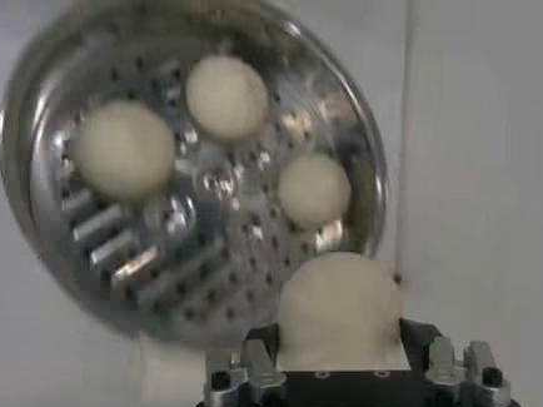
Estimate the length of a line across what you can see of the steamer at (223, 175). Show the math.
Real size ≈ 29.8 cm
Edges: (1, 175), (387, 175)
Size in the image = 387 - 1 = 386 px
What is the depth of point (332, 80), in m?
0.404
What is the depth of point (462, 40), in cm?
62.7
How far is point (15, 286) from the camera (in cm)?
42.2
